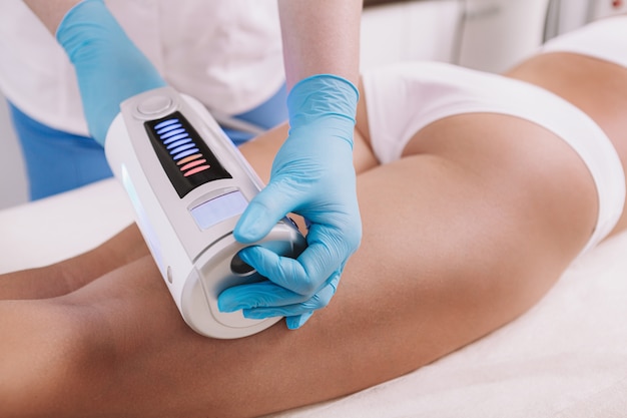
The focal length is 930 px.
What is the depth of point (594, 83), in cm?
90.5
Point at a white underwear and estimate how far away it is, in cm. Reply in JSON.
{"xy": [487, 93], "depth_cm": 86.7}
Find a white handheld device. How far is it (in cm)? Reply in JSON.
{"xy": [191, 203], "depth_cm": 64.9}
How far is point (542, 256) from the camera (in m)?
0.794
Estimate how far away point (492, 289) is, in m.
0.772
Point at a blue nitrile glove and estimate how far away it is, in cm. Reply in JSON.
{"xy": [308, 196], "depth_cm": 68.1}
